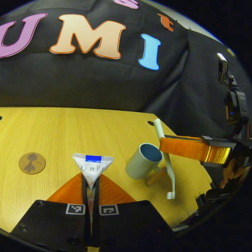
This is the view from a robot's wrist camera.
The camera is separated from the desk at 65,136 by 14.2 inches.
The camera depth at the wooden handle at 156,177 is 10.4 inches.
Of the cup at 144,165 and the spot at 114,140, the shallower in depth is the cup at 144,165.
In camera coordinates, the spot at 62,77 has a depth of 16.8 inches.
Seen from the camera, the spot at 72,130 lies at a depth of 15.9 inches.
The distance from the camera to the spot at 174,113 is 35.7 inches.
The estimated depth of the spot at 66,205 from the camera is 2.2 inches.
The spot at 120,69 has a depth from the camera of 21.9 inches.
